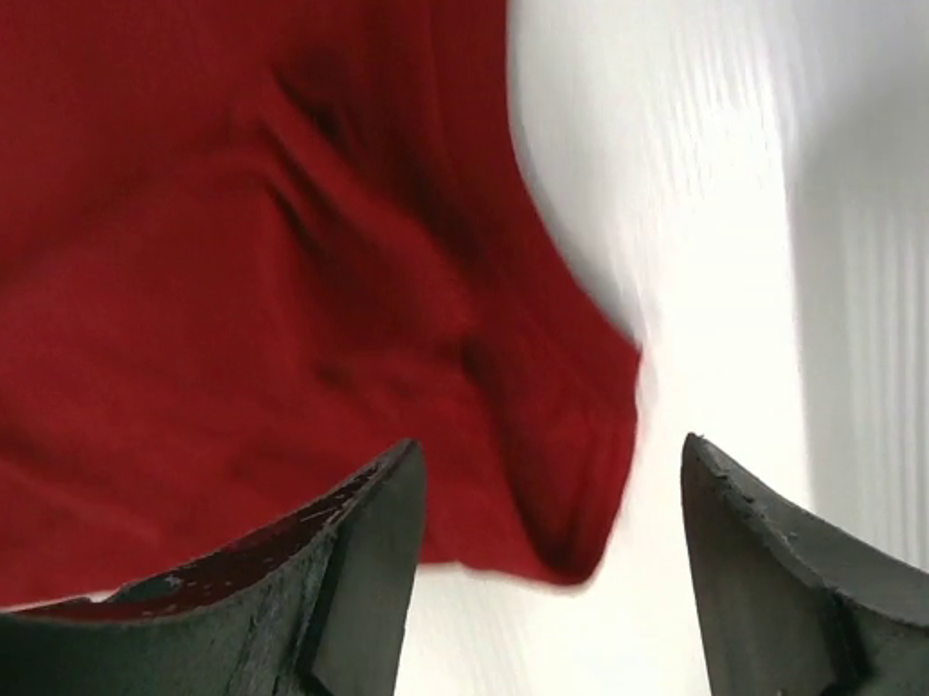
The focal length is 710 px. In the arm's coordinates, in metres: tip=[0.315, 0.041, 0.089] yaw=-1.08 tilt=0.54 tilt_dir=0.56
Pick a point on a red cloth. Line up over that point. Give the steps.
Red cloth: at (278, 265)
Where the gripper would land: (566, 344)
Gap right in the image ≈ -0.087 m
Gap up in the image ≈ 0.024 m
Image right, in the arm's axes = (cos(yaw), sin(yaw)) = (cos(-1.08), sin(-1.08)) = (0.471, -0.882)
Image up, in the arm's axes = (-sin(yaw), cos(yaw)) = (0.882, 0.471)
Move = gap right · image right + gap up · image up = -0.087 · (0.471, -0.882) + 0.024 · (0.882, 0.471) = (-0.020, 0.088) m
New position = tip + move = (0.315, 0.041) + (-0.020, 0.088) = (0.295, 0.129) m
Length of the move = √((-0.020)² + 0.088²) = 0.090 m
Lined up to begin with (within 0.02 m)? 0.090 ≥ 0.02, so no
